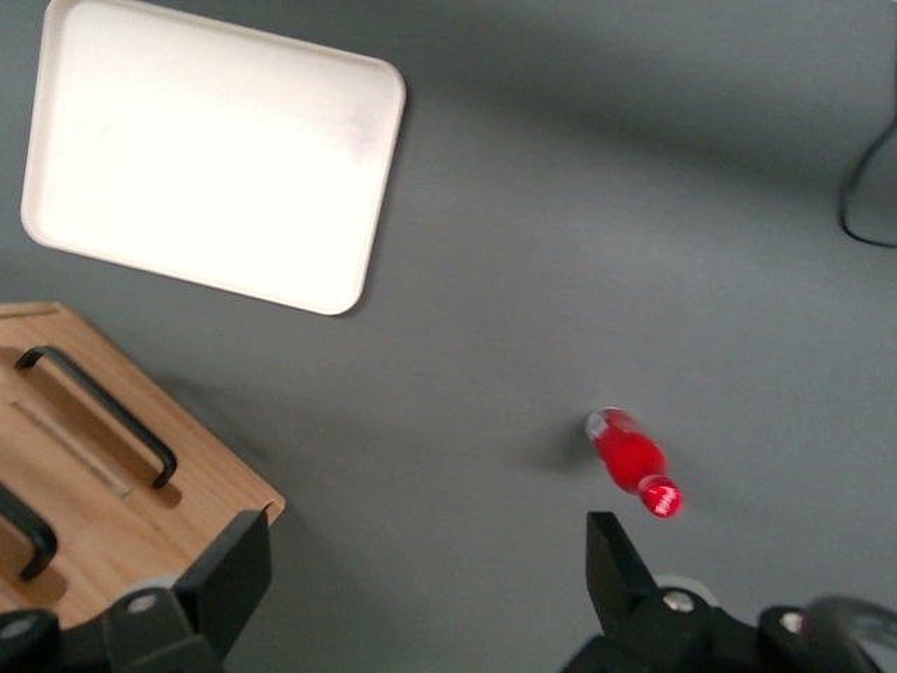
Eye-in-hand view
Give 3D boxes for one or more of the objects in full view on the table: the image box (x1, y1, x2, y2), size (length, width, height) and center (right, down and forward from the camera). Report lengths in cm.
red bottle: [586, 408, 684, 517]; [4.4, 4.2, 18.6]; [16.3, 10.3, 50.1] cm

